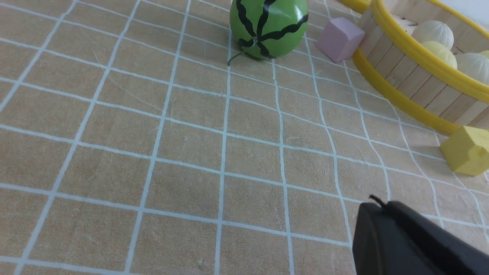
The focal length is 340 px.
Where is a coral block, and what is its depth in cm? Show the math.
Location: (342, 36)
Edge pixels: (328, 56), (351, 22)
Size in pixels = √((351 - 328)² + (56 - 22)²) = 41 px
True size ≈ 4.8 cm
Distance from the camera = focal length × true size / size in pixels = 340 × 4.8 / 41 = 39.8 cm
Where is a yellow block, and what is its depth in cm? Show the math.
Location: (464, 149)
Edge pixels: (464, 126), (464, 173)
Size in pixels = 173 - 126 = 47 px
True size ≈ 4.8 cm
Distance from the camera = focal length × true size / size in pixels = 340 × 4.8 / 47 = 34.7 cm
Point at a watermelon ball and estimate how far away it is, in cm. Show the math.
Location: (267, 21)
Edge pixels: (232, 32), (304, 32)
Size in pixels = 304 - 232 = 72 px
True size ≈ 6.8 cm
Distance from the camera = focal length × true size / size in pixels = 340 × 6.8 / 72 = 32.1 cm
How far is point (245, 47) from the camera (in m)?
0.325
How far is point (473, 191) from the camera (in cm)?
33.4
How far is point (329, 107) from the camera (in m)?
0.339
